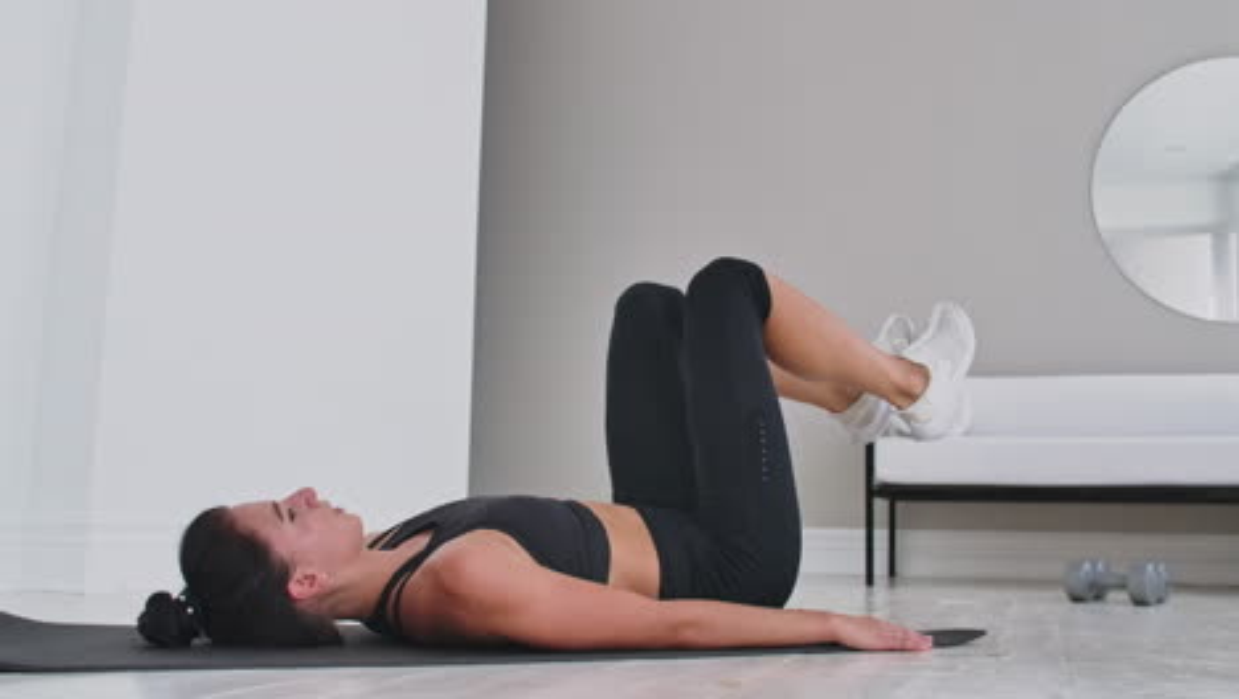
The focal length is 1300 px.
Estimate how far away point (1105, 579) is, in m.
3.148
